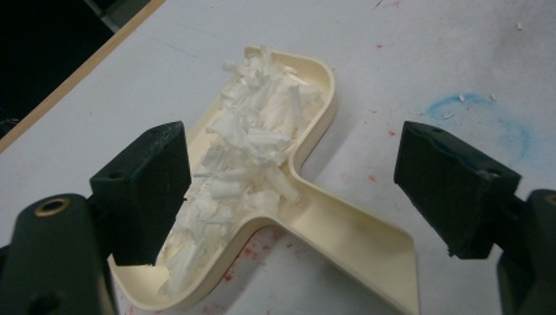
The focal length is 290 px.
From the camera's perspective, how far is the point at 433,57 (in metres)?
0.17

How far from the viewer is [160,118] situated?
0.25m

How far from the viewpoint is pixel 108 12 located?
138.7cm

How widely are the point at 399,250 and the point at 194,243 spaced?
0.10 meters

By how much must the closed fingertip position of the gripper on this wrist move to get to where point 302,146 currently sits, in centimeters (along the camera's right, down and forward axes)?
(0.8, -0.2, 4.7)

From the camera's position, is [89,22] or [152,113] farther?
[89,22]

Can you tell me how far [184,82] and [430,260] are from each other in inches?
9.33

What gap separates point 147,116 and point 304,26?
159 mm

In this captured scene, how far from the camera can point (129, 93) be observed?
0.29m

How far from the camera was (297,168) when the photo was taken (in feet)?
0.53

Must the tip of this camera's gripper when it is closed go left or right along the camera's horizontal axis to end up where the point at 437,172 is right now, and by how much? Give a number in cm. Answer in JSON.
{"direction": "right", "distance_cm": 4.3}

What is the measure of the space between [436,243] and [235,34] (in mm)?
240

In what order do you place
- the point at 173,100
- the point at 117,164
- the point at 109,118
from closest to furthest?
the point at 117,164 → the point at 173,100 → the point at 109,118

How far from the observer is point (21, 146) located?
320 millimetres

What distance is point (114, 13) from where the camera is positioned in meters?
1.41

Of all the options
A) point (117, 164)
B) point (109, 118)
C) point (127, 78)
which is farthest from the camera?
point (127, 78)

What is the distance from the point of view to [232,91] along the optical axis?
0.624ft

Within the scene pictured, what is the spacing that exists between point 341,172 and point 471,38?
0.11m

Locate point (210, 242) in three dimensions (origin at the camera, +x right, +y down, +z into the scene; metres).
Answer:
(-0.034, 0.042, 0.141)

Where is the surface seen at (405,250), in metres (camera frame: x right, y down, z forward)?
(0.057, 0.041, 0.127)

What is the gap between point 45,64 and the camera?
1471 mm

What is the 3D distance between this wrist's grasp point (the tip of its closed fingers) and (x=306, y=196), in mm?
52

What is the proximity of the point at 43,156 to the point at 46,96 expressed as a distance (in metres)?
1.69

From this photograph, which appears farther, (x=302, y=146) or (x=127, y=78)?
(x=127, y=78)

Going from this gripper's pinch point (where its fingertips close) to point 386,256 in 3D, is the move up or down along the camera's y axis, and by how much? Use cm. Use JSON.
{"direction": "down", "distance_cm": 4.9}

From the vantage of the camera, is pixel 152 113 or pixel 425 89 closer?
pixel 425 89

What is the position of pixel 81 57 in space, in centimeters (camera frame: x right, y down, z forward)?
(-105.3, -54.1, 151.5)
